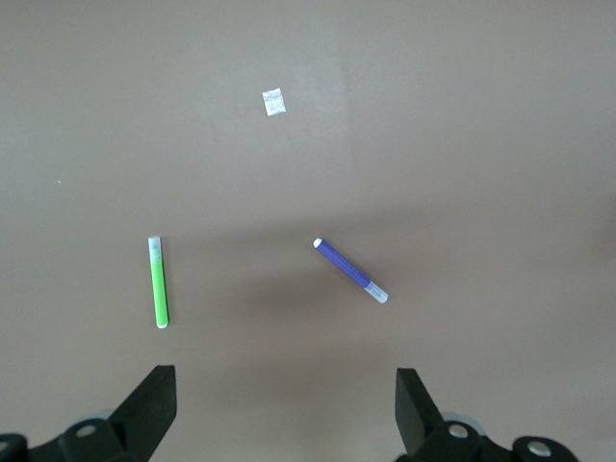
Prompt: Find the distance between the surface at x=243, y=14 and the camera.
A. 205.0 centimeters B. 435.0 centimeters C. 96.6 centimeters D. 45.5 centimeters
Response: D

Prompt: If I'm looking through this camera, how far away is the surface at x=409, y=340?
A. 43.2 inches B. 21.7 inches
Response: B

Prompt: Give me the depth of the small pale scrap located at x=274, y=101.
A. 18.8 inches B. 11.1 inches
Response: A

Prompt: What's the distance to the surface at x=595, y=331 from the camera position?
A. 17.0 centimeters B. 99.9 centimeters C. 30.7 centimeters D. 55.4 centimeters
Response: D

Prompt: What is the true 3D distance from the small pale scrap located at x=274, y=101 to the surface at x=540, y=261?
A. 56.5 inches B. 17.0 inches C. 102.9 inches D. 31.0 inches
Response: B

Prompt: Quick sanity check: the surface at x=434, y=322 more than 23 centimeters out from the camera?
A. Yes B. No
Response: A

